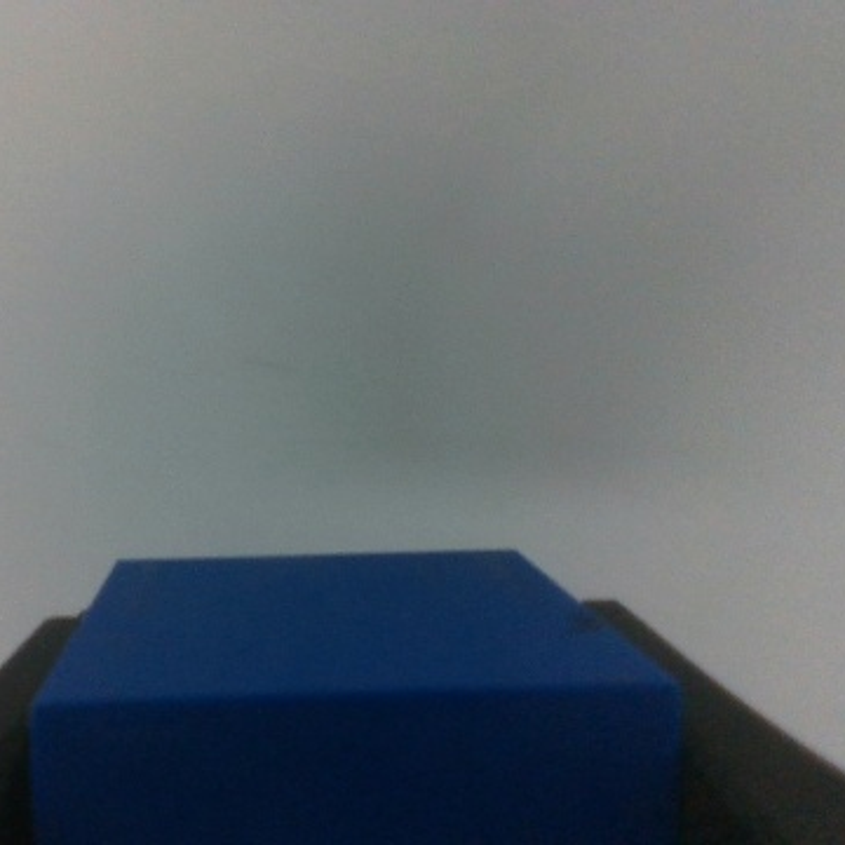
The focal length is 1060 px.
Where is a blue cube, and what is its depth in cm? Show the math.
Position in the image: (339, 695)
Edge pixels: (38, 698), (679, 698)
Apparent span = 679 - 38 = 641 px
Real span ~ 5.6 cm
Distance = focal length * real span / apparent span = 1060 * 5.6 / 641 = 9.3 cm
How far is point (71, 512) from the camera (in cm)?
18.9
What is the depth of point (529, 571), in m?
0.14
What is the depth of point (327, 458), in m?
0.19
